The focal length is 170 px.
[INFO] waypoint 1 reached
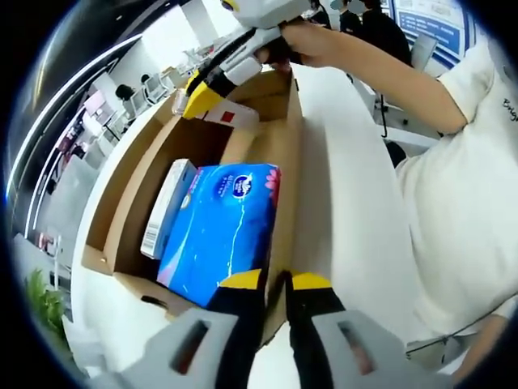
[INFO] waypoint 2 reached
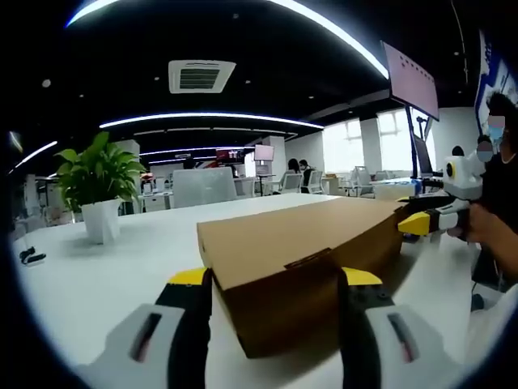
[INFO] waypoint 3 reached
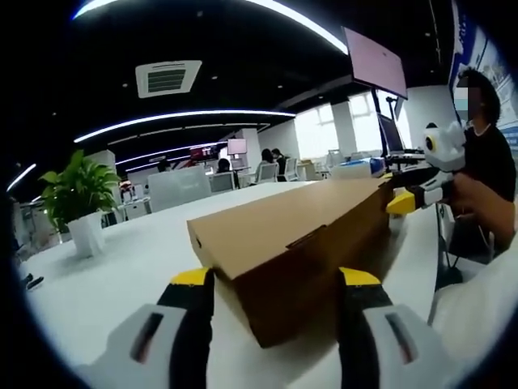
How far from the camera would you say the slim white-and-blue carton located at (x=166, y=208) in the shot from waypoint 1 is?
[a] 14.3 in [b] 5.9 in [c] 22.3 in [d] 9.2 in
[b] 5.9 in
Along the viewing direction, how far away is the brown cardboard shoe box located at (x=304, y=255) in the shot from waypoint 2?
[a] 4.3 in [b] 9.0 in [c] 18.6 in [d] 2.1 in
[a] 4.3 in
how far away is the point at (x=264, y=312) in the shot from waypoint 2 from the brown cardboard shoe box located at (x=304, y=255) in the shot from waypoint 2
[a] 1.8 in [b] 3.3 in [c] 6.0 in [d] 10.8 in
[a] 1.8 in
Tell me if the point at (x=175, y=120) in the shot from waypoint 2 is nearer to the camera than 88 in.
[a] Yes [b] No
[b] No
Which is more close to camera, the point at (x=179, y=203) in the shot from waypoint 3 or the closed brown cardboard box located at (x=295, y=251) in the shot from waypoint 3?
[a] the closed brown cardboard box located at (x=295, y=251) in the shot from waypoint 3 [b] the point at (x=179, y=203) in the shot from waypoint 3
[a] the closed brown cardboard box located at (x=295, y=251) in the shot from waypoint 3
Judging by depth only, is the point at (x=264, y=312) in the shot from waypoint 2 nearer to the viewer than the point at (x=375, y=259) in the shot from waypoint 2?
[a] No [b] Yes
[b] Yes
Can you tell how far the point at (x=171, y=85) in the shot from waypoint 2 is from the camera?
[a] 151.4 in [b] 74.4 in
[b] 74.4 in
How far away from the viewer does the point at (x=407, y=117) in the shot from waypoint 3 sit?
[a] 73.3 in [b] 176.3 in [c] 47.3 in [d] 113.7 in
[d] 113.7 in
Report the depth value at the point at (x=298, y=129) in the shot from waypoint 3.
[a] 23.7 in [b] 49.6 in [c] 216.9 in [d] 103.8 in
[c] 216.9 in
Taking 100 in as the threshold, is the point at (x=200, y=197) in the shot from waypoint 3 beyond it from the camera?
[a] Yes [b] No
[b] No
